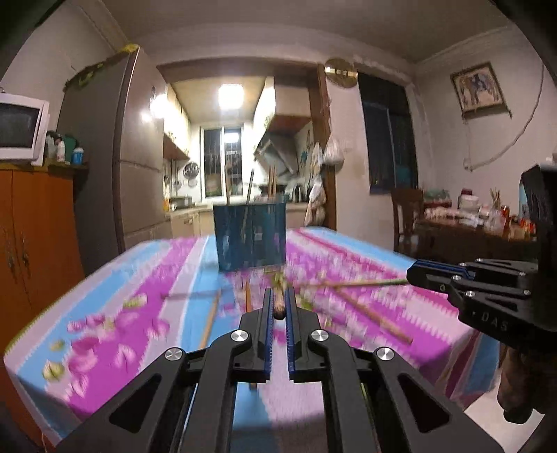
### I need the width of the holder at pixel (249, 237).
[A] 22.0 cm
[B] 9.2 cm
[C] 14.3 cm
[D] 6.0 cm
C

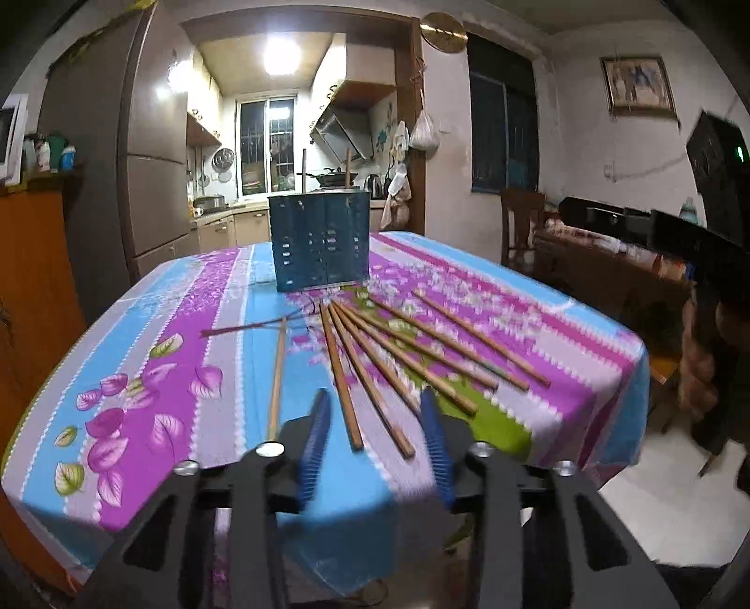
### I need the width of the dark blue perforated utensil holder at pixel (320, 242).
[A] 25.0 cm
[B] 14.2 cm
B

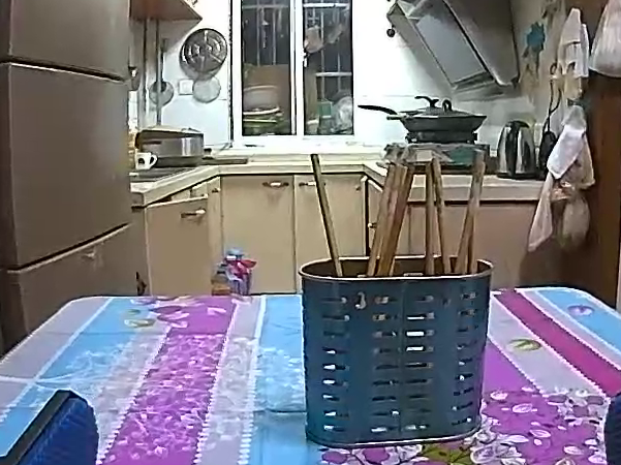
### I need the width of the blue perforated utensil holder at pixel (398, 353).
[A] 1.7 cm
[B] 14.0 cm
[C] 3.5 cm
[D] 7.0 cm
B

